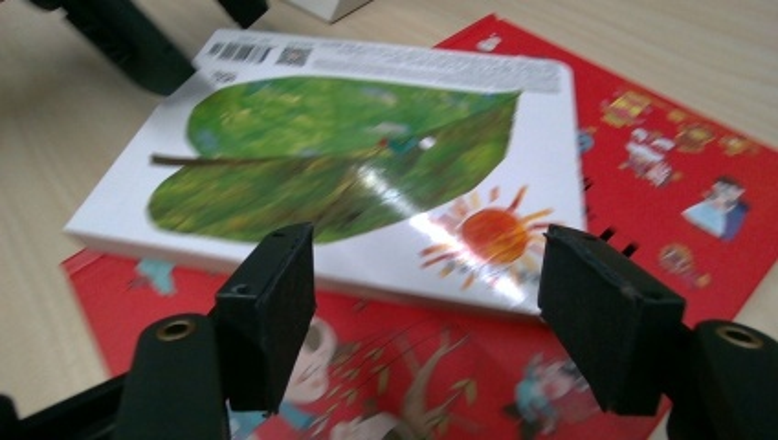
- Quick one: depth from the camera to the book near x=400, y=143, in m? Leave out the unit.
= 0.158
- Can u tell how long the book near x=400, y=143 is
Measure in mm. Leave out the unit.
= 176
